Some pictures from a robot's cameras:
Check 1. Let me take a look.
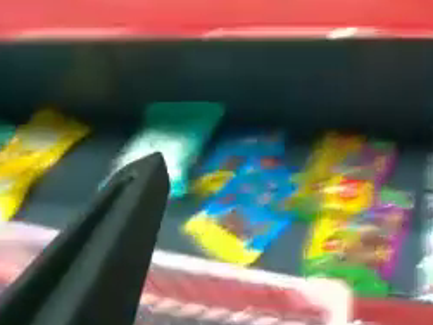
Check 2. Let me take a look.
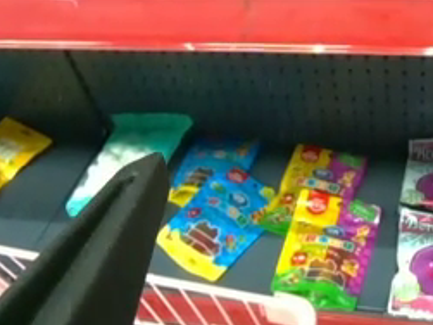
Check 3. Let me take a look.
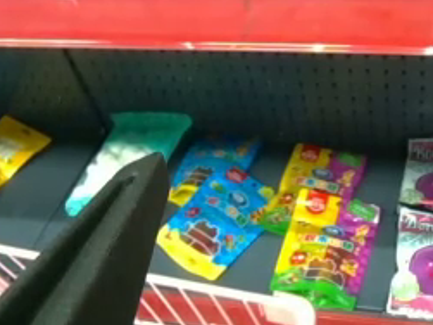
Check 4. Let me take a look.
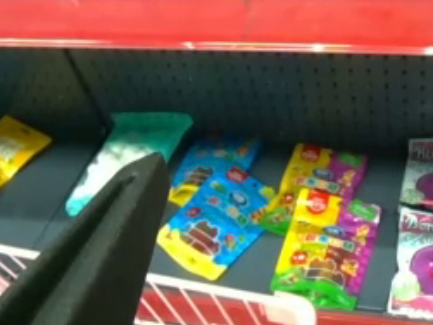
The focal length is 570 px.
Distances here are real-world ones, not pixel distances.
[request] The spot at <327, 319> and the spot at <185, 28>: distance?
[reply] about 0.39m
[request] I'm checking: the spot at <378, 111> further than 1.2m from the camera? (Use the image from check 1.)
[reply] no
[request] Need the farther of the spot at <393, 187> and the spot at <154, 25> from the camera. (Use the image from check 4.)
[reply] the spot at <393, 187>
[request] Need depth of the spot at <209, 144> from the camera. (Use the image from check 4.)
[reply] about 0.90m
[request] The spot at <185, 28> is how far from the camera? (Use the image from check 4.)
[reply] about 0.41m
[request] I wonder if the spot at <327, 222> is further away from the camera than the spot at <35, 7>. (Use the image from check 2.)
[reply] yes
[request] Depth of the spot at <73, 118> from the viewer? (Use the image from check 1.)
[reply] about 1.10m
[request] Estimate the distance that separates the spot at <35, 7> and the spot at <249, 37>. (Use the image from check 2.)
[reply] about 0.17m
